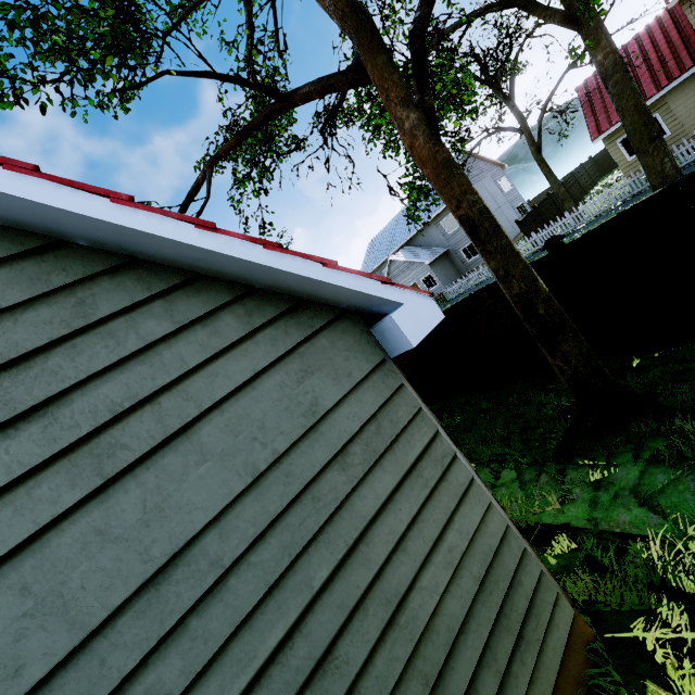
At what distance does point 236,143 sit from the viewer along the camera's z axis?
7449 millimetres

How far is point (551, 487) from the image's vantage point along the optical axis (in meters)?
4.81

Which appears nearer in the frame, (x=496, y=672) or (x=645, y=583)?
(x=496, y=672)

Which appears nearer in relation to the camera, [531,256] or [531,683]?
[531,683]

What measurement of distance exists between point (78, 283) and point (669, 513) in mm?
5434

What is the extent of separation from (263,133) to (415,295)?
24.6 ft

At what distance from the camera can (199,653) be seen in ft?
5.57

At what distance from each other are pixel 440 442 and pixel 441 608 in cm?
112

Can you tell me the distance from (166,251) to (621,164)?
1086 inches

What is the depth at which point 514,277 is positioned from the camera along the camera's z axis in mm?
4914

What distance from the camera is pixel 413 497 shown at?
2.55m

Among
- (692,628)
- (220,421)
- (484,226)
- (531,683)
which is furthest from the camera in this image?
(484,226)

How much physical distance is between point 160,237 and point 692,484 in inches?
211

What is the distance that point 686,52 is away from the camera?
1717 centimetres

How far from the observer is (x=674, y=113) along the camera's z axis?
60.3 feet

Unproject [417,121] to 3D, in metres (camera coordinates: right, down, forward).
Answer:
(0.98, -3.18, 4.88)

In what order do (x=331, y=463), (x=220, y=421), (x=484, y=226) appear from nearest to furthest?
(x=220, y=421) → (x=331, y=463) → (x=484, y=226)

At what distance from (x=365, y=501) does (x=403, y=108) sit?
5135 mm

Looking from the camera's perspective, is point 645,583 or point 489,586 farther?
point 645,583

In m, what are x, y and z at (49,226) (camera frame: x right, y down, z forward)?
(-1.60, -0.65, 1.87)

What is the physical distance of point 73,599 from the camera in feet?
5.08

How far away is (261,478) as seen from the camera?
6.86 feet

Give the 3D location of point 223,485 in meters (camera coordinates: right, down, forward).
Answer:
(-0.70, 0.78, 1.97)
